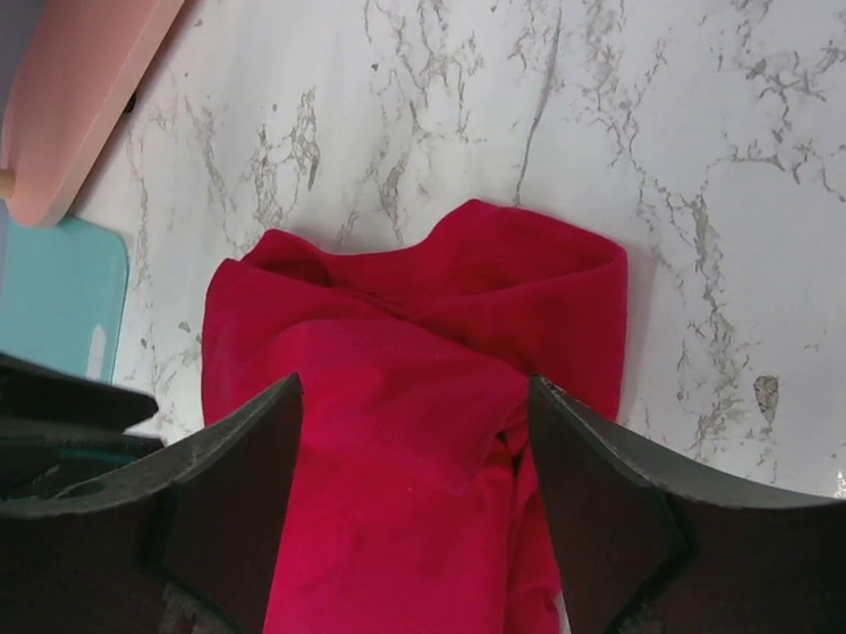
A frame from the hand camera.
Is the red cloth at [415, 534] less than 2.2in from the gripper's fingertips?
No.
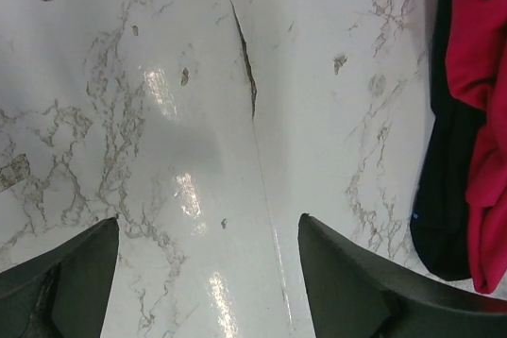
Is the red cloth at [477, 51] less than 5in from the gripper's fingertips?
No.
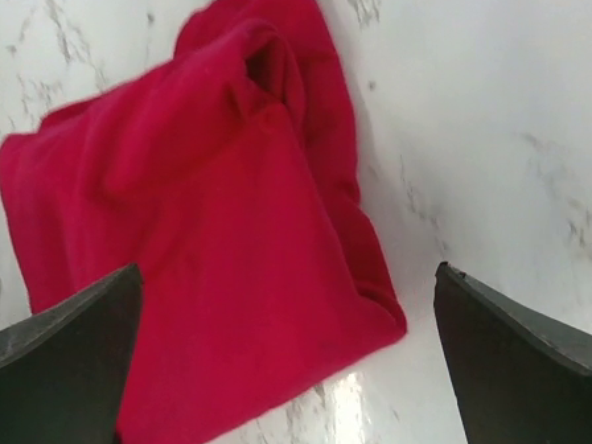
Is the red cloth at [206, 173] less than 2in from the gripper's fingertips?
No.
